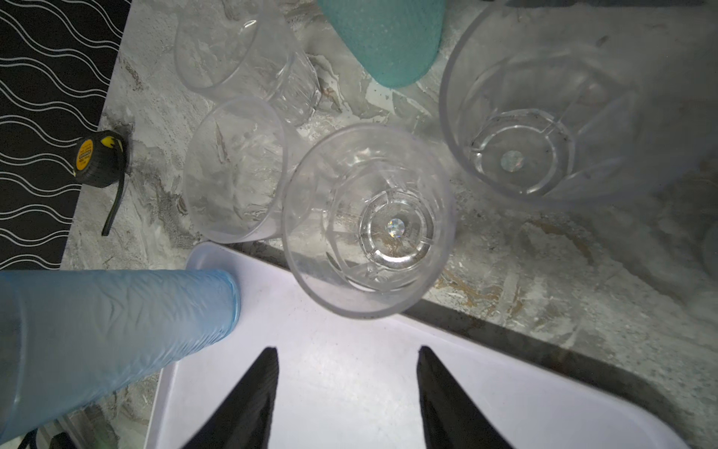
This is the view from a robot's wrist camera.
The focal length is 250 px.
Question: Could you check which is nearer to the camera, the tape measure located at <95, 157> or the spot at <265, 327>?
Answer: the spot at <265, 327>

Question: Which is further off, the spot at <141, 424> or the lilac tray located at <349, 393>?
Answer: the spot at <141, 424>

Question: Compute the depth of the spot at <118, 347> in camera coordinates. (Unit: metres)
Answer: 0.155m

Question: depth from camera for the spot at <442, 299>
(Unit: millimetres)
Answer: 177mm

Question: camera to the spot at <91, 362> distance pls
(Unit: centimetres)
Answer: 14.2cm

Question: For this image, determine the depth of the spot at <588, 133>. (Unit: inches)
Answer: 6.1in

